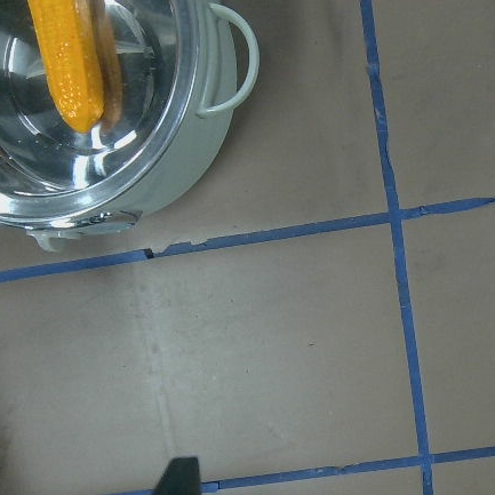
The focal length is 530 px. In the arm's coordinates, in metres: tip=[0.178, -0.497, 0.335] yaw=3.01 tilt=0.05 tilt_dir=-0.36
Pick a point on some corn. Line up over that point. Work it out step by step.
Corn: at (63, 25)
Spot straight below the gripper: (351, 306)
Offset right in the image ≈ -0.208 m
Offset up in the image ≈ 0.225 m
Image right, in the arm's axes = (cos(yaw), sin(yaw)) = (cos(3.01), sin(3.01)) = (-0.991, 0.131)
Image up, in the arm's axes = (-sin(yaw), cos(yaw)) = (-0.131, -0.991)
Move = offset right × image right + offset up × image up = -0.208 × (-0.991, 0.131) + 0.225 × (-0.131, -0.991) = (0.177, -0.250) m
Target = tip + move = (0.178, -0.497) + (0.177, -0.250) = (0.355, -0.747) m
Length of the move = √(0.177² + (-0.250)²) = 0.306 m
Already lined up (within 0.02 m)? 0.306 ≥ 0.02, so no
